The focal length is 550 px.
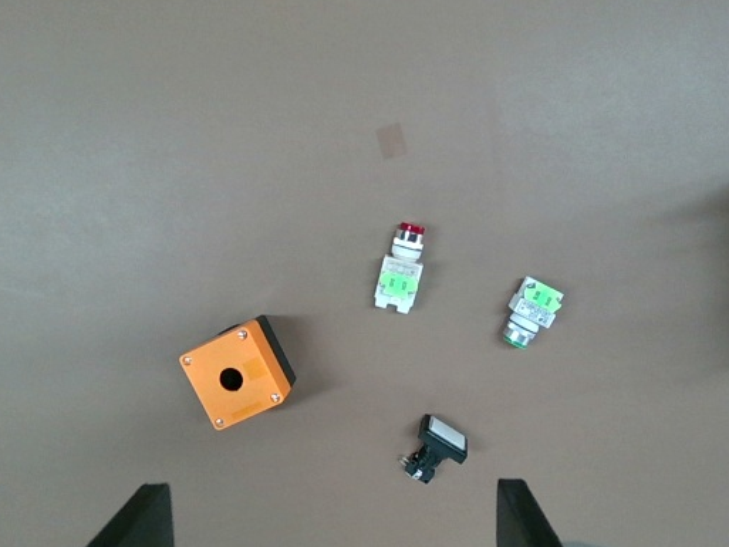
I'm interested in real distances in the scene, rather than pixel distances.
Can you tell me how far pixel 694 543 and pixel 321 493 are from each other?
38.5cm

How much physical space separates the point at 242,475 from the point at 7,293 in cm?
30.5

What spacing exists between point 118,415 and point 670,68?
0.636 meters

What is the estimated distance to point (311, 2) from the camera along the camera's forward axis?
1.679ft

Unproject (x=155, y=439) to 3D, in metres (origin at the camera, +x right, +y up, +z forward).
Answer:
(-0.219, -0.174, 0.574)

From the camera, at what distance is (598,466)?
0.545 metres

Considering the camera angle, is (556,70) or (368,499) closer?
(556,70)

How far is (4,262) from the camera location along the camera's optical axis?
562 mm

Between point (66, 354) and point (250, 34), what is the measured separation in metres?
0.371

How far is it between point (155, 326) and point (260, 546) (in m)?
0.260

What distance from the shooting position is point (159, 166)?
21.23 inches

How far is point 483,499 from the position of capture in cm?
55.8

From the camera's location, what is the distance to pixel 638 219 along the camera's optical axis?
515 mm

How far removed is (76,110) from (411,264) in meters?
0.358

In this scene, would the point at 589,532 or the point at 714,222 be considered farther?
the point at 589,532

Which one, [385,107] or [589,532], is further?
[589,532]

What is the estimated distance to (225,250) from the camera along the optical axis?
1.787ft

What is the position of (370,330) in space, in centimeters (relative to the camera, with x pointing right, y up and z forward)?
(0.6, -5.6, 54.5)

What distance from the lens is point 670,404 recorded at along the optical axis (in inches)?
20.98

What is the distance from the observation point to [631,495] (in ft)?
1.792

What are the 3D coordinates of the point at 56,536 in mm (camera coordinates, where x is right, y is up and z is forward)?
(-337, -287, 595)
